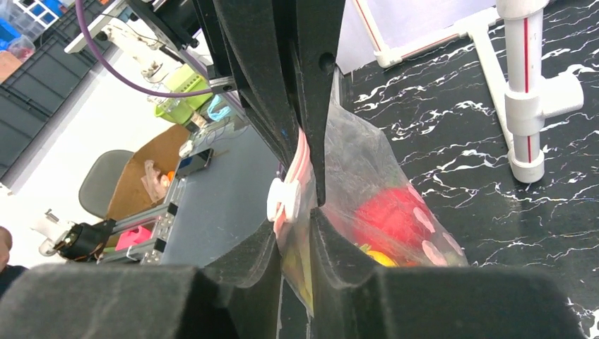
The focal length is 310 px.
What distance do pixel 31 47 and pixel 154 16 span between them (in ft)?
7.97

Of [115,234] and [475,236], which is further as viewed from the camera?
[115,234]

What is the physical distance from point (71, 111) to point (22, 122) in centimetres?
31.8

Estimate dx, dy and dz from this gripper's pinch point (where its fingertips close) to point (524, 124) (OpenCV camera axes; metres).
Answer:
(0.238, -0.069, 0.169)

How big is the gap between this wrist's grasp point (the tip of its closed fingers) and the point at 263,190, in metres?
0.56

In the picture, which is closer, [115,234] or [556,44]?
[556,44]

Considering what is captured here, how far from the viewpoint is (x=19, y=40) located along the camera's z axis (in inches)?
80.13

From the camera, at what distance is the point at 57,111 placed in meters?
2.08

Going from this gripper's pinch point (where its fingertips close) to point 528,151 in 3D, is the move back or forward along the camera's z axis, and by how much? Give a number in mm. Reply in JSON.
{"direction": "forward", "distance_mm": 207}

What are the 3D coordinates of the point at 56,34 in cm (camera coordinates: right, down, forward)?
(-179.9, -102.4, 224.0)

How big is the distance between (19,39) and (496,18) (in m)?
2.75

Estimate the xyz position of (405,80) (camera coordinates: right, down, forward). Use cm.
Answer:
(22.5, -19.7, 65.3)

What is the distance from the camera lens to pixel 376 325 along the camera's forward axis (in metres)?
0.03

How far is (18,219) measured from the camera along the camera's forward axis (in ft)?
2.85

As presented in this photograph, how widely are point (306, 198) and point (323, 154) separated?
0.03 metres

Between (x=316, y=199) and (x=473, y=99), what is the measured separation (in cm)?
49.5

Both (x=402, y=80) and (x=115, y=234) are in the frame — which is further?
(x=115, y=234)

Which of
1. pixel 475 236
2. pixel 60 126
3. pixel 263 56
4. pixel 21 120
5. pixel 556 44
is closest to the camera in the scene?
pixel 263 56

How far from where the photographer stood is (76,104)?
2203 mm

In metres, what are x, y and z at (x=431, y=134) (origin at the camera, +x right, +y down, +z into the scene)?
(0.233, -0.067, 0.539)

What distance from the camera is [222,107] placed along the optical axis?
2.968ft

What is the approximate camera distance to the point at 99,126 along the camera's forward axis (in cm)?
225.1

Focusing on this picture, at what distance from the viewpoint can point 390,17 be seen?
68.4 cm

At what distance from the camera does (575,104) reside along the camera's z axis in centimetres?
28.8

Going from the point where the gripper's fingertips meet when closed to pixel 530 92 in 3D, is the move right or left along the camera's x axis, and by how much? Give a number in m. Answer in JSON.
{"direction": "right", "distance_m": 0.221}

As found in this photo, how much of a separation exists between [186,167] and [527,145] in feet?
2.82

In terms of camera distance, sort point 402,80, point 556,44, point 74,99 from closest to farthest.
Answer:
point 556,44 → point 402,80 → point 74,99
